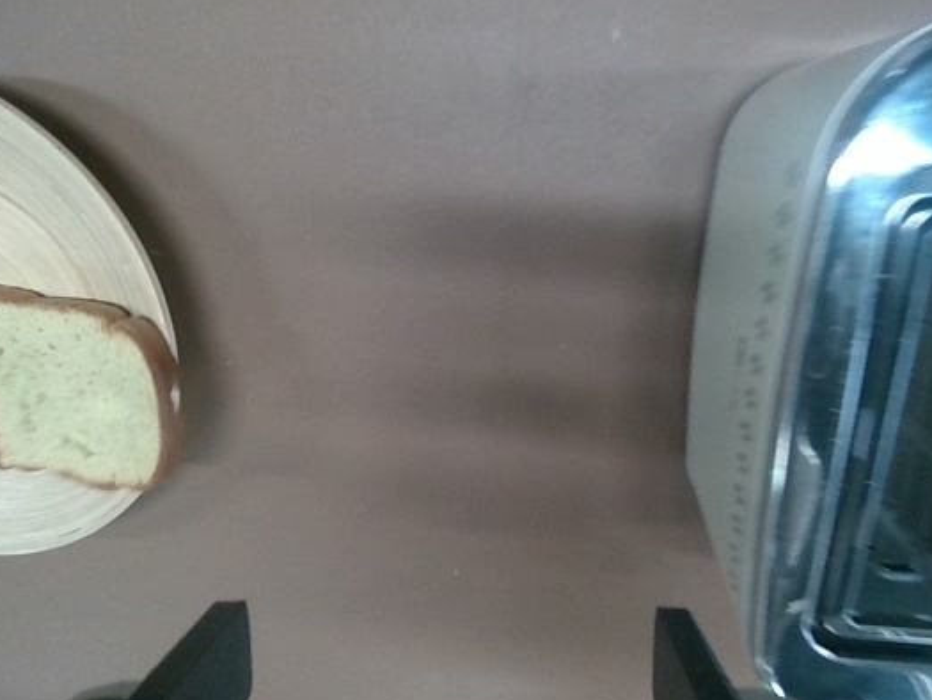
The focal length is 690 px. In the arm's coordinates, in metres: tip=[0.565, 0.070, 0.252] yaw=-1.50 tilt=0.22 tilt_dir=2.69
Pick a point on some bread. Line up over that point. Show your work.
Bread: at (78, 373)
Going straight down, the gripper lands at: (528, 343)
Offset right in the image ≈ -0.256 m
Offset up in the image ≈ -0.011 m
Image right, in the arm's axes = (cos(yaw), sin(yaw)) = (cos(-1.50), sin(-1.50)) = (0.071, -0.997)
Image up, in the arm's axes = (-sin(yaw), cos(yaw)) = (0.997, 0.071)
Move = offset right × image right + offset up × image up = -0.256 × (0.071, -0.997) + (-0.011) × (0.997, 0.071) = (-0.029, 0.254) m
Goal = tip + move = (0.565, 0.070) + (-0.029, 0.254) = (0.536, 0.324) m
Length of the move = √((-0.029)² + 0.254²) = 0.256 m
Lined up to begin with (within 0.02 m)? 0.256 ≥ 0.02, so no
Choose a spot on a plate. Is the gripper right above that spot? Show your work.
Plate: at (20, 214)
Going straight down, the gripper lands at: (528, 343)
Offset right in the image ≈ -0.294 m
Offset up in the image ≈ 0.077 m
Image right, in the arm's axes = (cos(yaw), sin(yaw)) = (cos(-1.50), sin(-1.50)) = (0.071, -0.997)
Image up, in the arm's axes = (-sin(yaw), cos(yaw)) = (0.997, 0.071)
Move = offset right × image right + offset up × image up = -0.294 × (0.071, -0.997) + 0.077 × (0.997, 0.071) = (0.056, 0.299) m
Goal = tip + move = (0.565, 0.070) + (0.056, 0.299) = (0.621, 0.369) m
Length of the move = √(0.056² + 0.299²) = 0.304 m
Lined up (within 0.02 m)? 0.304 ≥ 0.02, so no
